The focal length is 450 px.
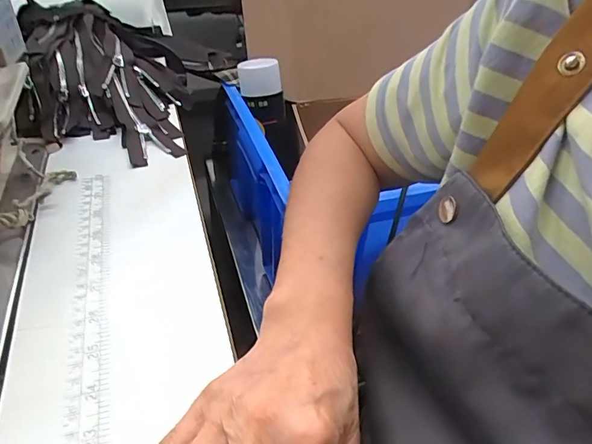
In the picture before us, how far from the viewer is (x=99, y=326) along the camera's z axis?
269 mm

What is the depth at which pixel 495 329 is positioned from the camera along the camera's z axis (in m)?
0.182

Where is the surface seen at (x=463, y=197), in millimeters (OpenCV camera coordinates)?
(86, -12, 231)

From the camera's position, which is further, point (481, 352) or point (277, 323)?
point (277, 323)

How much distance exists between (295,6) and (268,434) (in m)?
0.667

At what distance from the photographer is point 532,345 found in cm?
16.7

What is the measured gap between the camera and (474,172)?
0.794 ft

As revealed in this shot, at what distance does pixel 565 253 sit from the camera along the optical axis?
19.9 centimetres

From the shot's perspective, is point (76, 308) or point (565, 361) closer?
point (565, 361)

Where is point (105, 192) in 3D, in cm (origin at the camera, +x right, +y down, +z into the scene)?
(-15.6, -2.4, 37.0)

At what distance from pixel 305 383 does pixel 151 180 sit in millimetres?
258

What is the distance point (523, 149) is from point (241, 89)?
0.526 meters

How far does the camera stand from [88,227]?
33.4 centimetres

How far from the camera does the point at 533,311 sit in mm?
165

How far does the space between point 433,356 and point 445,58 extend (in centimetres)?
18.2

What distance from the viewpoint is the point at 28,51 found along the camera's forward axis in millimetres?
443

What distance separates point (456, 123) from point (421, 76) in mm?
49

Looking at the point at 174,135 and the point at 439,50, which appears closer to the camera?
the point at 439,50

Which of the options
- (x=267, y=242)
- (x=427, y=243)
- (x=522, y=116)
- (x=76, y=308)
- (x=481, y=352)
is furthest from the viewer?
(x=267, y=242)

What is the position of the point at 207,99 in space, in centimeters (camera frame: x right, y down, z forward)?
(-15.3, -21.3, 78.4)

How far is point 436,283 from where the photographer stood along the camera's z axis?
231 mm

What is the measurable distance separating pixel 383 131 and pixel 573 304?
204 mm

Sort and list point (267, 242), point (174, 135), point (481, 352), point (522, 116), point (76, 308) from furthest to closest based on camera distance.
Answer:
point (267, 242) → point (174, 135) → point (76, 308) → point (522, 116) → point (481, 352)
